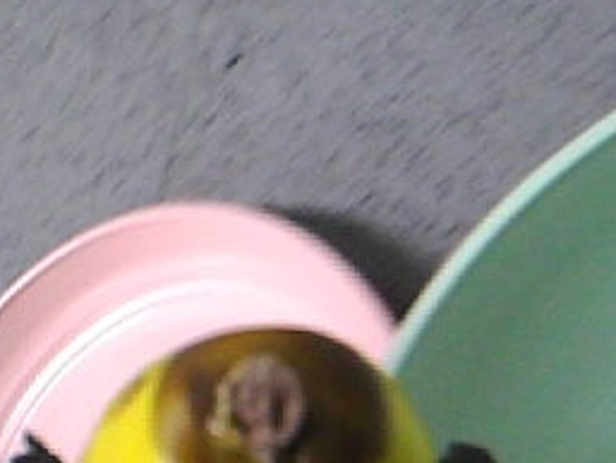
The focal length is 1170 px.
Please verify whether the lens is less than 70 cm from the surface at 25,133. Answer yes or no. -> yes
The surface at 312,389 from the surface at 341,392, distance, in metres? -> 0.003
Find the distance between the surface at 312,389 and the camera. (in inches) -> 3.5
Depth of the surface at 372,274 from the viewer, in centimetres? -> 32.7
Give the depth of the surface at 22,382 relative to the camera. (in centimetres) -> 37.6
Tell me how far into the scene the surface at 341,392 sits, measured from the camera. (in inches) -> 3.6
